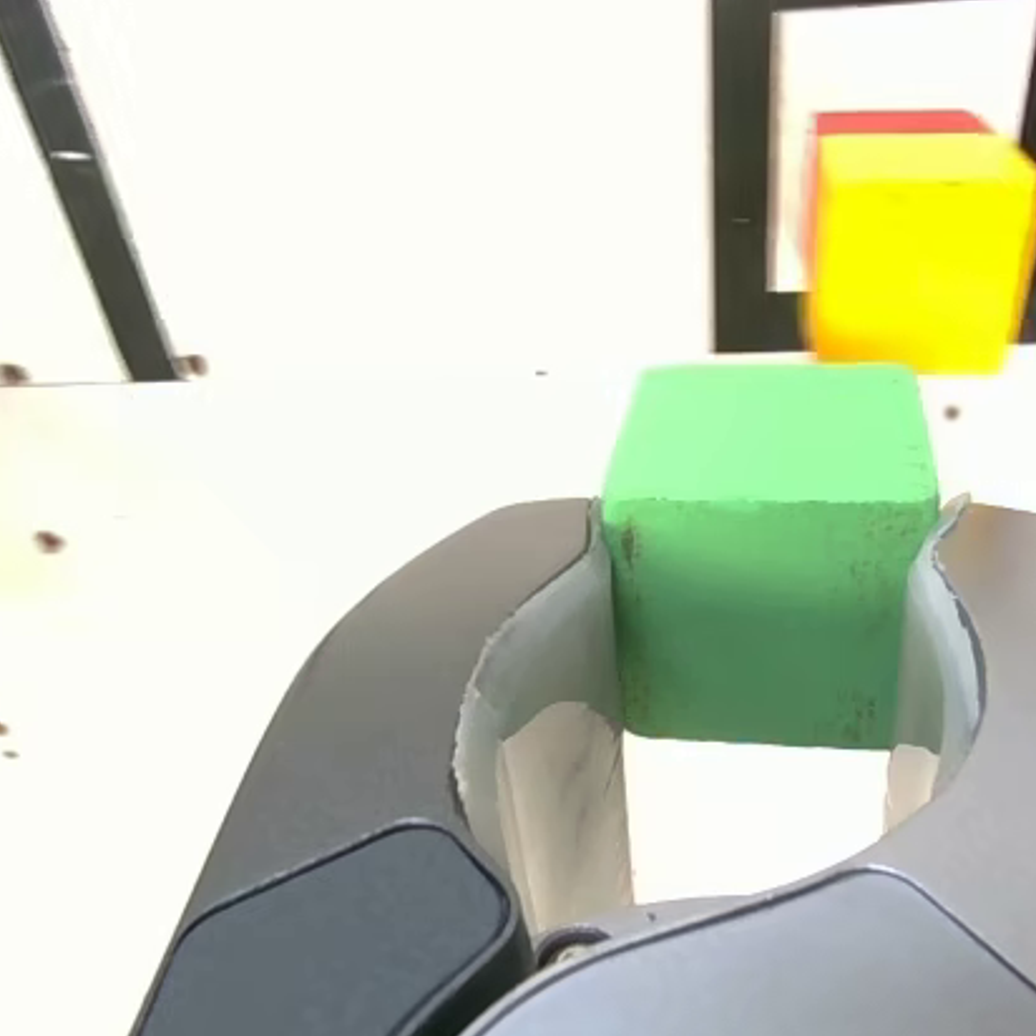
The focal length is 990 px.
Going from the narrow black strip at (71, 179) to the green cube at (793, 599) in camera left/right, up/down and forward/back terms: 17.6 centimetres right, 12.2 centimetres down and 17.2 centimetres back.
Pushing the yellow cube at (926, 217) to the narrow black strip moves it, in depth from the camera, farther
The photo shows the yellow cube at (926, 217), relative to the narrow black strip, on the right.
